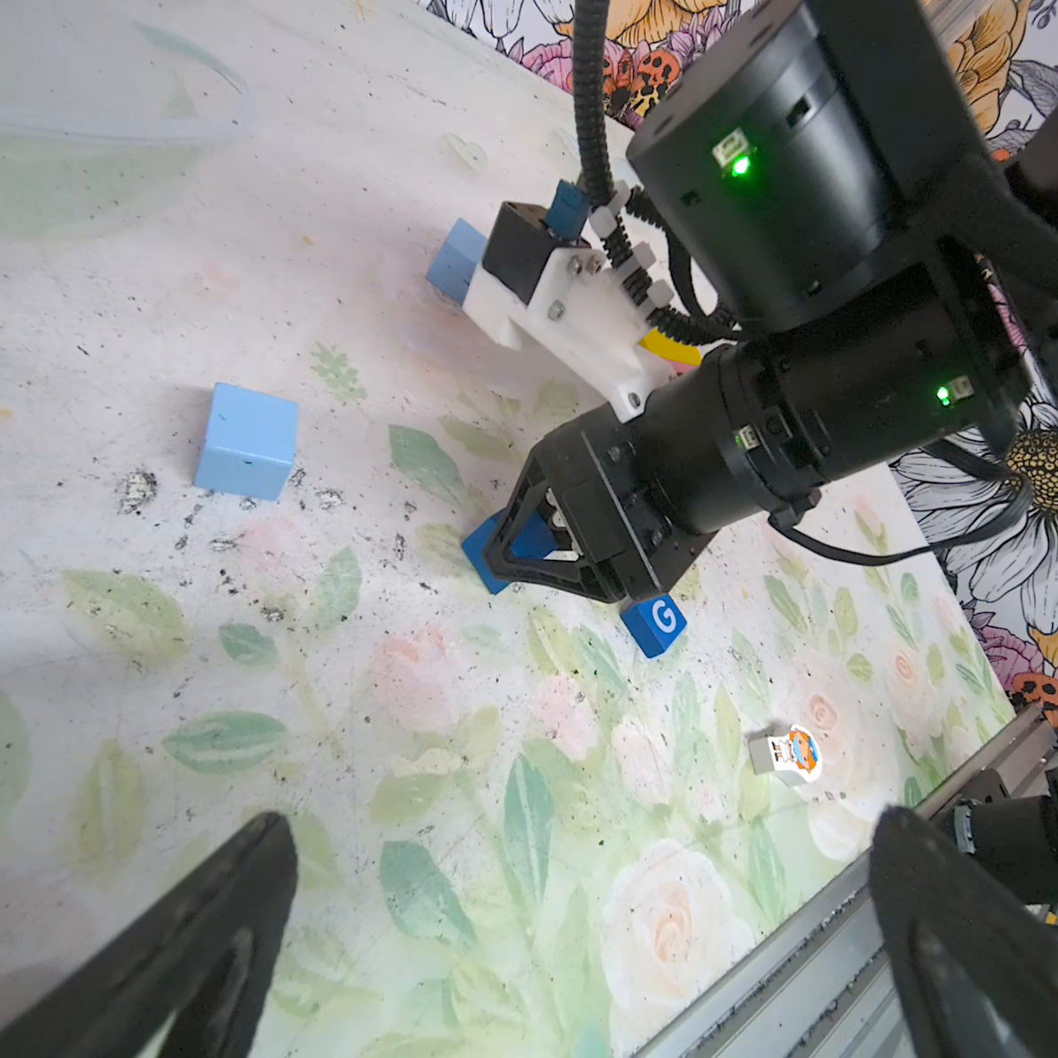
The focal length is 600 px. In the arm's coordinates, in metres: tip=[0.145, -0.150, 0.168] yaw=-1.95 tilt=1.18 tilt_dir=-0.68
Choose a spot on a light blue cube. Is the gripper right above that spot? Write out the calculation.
Light blue cube: pixel (246, 454)
Where the gripper would land: (300, 914)
Offset right in the picture: about -0.064 m
Offset up in the picture: about 0.135 m
Picture right, in the arm's axes = (cos(yaw), sin(yaw)) = (cos(-1.95), sin(-1.95)) = (-0.370, -0.929)
Picture up, in the arm's axes = (-sin(yaw), cos(yaw)) = (0.929, -0.370)
Move = offset right * picture right + offset up * picture up = -0.064 * (-0.370, -0.929) + 0.135 * (0.929, -0.370) = (0.149, 0.010) m
Goal = tip + move = (0.145, -0.150) + (0.149, 0.010) = (0.294, -0.140) m
Distance to move = sqrt(0.149^2 + 0.010^2) = 0.149 m
Lined up (within 0.02 m)? 0.149 >= 0.02, so no
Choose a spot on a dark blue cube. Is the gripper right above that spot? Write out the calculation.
Dark blue cube: pixel (526, 539)
Where the gripper would land: (300, 914)
Offset right in the picture: about 0.060 m
Offset up in the picture: about 0.146 m
Picture right, in the arm's axes = (cos(yaw), sin(yaw)) = (cos(-1.95), sin(-1.95)) = (-0.370, -0.929)
Picture up, in the arm's axes = (-sin(yaw), cos(yaw)) = (0.929, -0.370)
Move = offset right * picture right + offset up * picture up = 0.060 * (-0.370, -0.929) + 0.146 * (0.929, -0.370) = (0.113, -0.110) m
Goal = tip + move = (0.145, -0.150) + (0.113, -0.110) = (0.258, -0.260) m
Distance to move = sqrt(0.113^2 + (-0.110)^2) = 0.158 m
Lined up (within 0.02 m)? 0.158 >= 0.02, so no
